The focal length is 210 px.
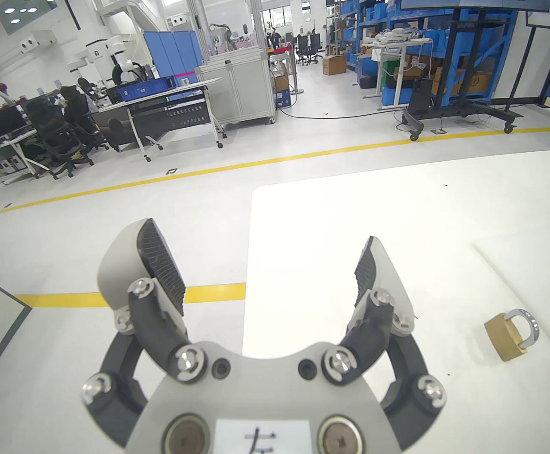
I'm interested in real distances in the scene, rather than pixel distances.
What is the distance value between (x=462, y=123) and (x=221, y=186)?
2740mm

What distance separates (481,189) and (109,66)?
4541 mm

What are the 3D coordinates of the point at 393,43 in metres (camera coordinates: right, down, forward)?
(1.563, -2.276, 2.351)

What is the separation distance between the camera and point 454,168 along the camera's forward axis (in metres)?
0.441

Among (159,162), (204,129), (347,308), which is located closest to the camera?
(347,308)

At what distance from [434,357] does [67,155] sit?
4849 millimetres

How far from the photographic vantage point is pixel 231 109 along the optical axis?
3.043 m

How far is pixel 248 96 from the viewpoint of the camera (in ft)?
9.659

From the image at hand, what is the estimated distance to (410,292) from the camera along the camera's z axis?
0.903ft

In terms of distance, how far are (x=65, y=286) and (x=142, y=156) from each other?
7.406 ft

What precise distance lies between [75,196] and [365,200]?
345.9cm

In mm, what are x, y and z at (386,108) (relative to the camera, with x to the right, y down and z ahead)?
(1686, -1673, 2794)

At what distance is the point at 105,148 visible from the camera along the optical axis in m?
3.868

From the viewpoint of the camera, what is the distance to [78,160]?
339.3 cm

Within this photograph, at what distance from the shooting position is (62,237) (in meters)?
1.919

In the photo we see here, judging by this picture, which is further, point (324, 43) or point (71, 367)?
point (324, 43)

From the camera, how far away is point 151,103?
8.534ft

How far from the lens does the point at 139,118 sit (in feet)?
8.861

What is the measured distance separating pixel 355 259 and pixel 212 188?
1860 millimetres

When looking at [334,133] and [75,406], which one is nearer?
[75,406]

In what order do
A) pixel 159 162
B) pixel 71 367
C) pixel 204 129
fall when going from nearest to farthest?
1. pixel 71 367
2. pixel 159 162
3. pixel 204 129

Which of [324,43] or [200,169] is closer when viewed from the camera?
[200,169]

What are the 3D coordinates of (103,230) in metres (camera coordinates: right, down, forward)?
(-1.533, 0.029, 1.867)
